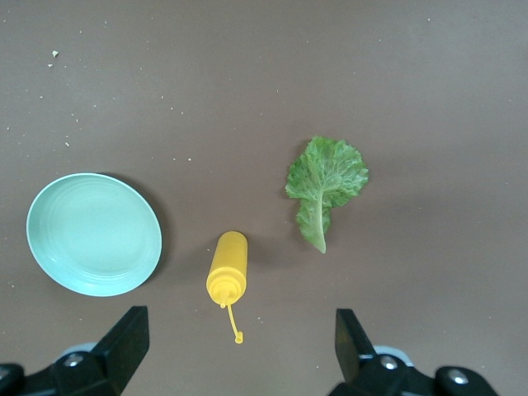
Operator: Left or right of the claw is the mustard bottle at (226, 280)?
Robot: Left, as far as I can tell.
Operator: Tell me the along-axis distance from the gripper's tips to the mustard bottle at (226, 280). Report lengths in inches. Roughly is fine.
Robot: Roughly 8 in.
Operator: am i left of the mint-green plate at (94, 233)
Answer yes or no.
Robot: No
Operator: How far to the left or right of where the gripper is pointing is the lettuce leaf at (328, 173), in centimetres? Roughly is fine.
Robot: Looks like 11 cm right.
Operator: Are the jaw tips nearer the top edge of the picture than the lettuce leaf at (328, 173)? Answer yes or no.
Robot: No.
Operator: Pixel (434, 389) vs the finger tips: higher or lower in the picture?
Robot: Pixel (434, 389) is lower in the picture.
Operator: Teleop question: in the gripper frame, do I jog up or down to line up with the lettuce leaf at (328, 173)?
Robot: The gripper should go up.
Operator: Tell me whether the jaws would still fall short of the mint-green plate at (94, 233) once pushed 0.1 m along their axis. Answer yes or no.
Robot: Yes
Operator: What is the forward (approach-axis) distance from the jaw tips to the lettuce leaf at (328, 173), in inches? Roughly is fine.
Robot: Approx. 13 in.
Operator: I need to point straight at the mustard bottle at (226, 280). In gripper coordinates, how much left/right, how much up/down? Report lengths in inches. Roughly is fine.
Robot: Shift 1 in left and 2 in down.
